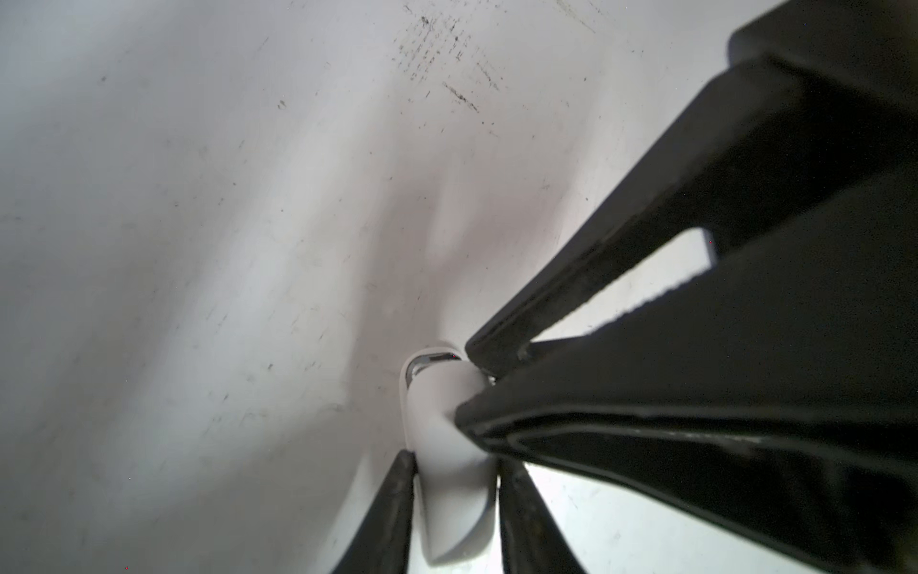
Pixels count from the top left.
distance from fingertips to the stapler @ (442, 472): 0.010 metres
